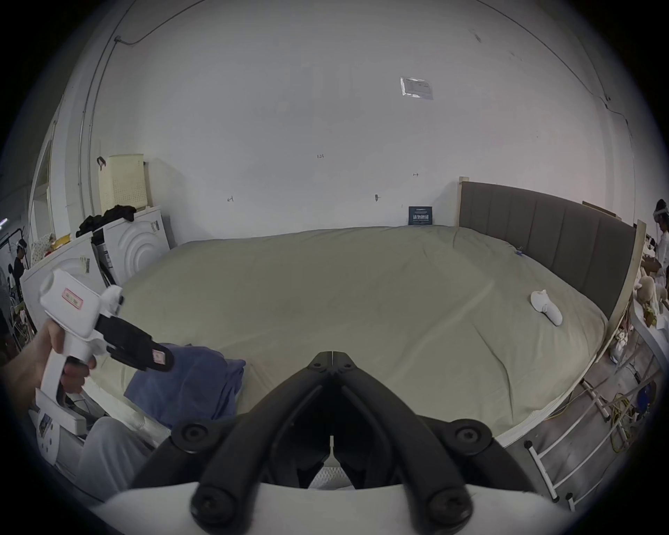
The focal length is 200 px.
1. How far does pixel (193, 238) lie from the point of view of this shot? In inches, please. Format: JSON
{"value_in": 50.7}
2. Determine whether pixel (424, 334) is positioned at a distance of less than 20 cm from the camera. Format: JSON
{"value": false}
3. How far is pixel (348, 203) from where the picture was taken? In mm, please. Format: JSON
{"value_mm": 1215}
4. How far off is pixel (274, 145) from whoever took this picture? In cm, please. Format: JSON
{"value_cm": 105.6}
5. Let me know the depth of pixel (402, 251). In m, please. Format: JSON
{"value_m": 0.765}
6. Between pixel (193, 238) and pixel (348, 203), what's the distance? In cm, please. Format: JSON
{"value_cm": 120.7}
